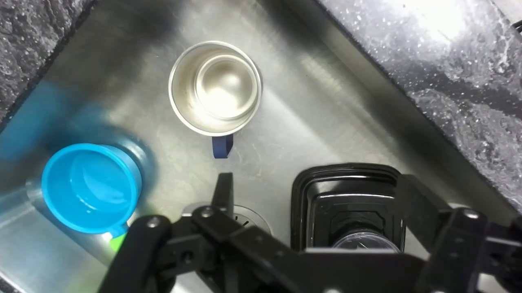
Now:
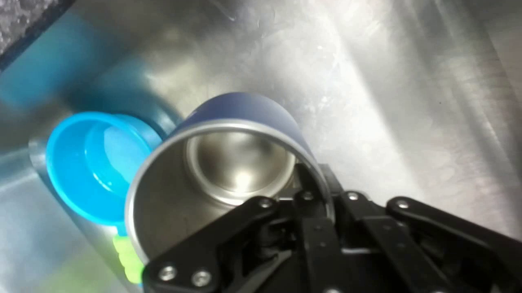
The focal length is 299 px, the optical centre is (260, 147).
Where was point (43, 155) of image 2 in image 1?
[38, 190]
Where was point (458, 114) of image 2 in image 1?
[320, 80]
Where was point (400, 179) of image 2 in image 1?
[302, 134]
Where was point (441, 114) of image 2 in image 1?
[310, 83]
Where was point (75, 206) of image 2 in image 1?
[72, 225]
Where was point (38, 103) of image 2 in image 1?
[29, 147]
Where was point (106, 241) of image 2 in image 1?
[103, 252]
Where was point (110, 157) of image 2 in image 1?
[92, 181]
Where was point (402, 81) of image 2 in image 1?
[279, 68]
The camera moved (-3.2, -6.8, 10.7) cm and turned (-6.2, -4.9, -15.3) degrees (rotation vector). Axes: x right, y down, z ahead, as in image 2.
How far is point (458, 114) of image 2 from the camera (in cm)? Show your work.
Match in image 1: (320, 80)
Lens distortion: small
Without the rotation = (320, 80) rotated by (6.2, 4.9, 15.3) degrees = (370, 66)
Parallax in x = 370 - 458 = -88 px
Pixels from centre = 370 - 260 = 110 px
Depth = (focal length · move right - pixels from centre · move ahead) / parallax = (299 · (-3.2) - 110 · 10.7) / (-88) = (-956.8 - 1177) / (-88) = -2133.8 / (-88) = 24.2 cm
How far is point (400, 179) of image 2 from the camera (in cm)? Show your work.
Match in image 1: (302, 134)
Lens distortion: small
Without the rotation = (302, 134) rotated by (6.2, 4.9, 15.3) degrees = (335, 117)
Parallax in x = 335 - 400 = -65 px
Pixels from centre = 335 - 260 = 75 px
Depth = (focal length · move right - pixels from centre · move ahead) / parallax = (299 · (-3.2) - 75 · 10.7) / (-65) = (-956.8 - 802.5) / (-65) = -1759.3 / (-65) = 27.1 cm
